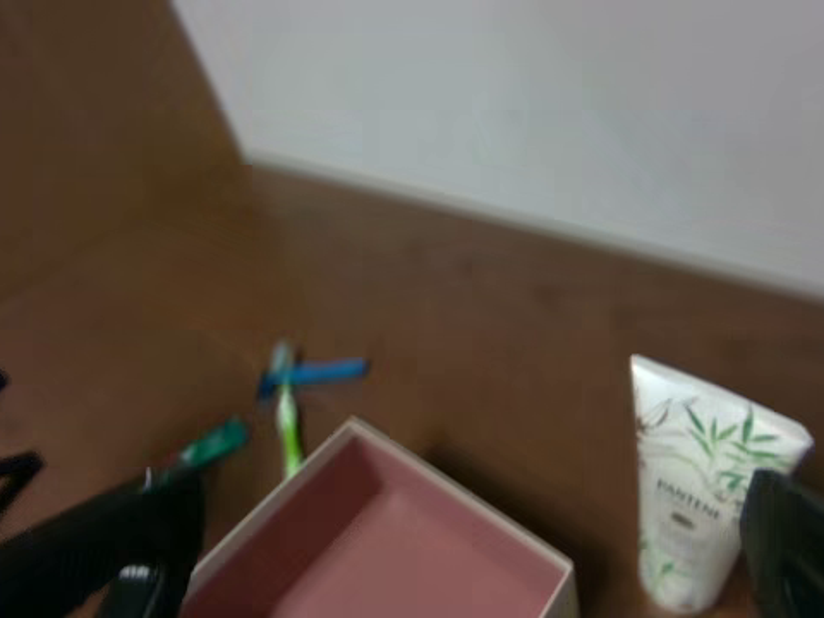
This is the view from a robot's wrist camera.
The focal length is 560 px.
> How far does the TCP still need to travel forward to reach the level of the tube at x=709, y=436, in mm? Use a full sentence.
Ignoring sideways offset, the tube at x=709, y=436 is ahead of the fingertips along the approach axis by 129 mm.
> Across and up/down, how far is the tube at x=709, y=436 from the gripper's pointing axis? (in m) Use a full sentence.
The sideways and vertical offset from the gripper's axis to the tube at x=709, y=436 is 0.107 m to the right and 0.083 m down.
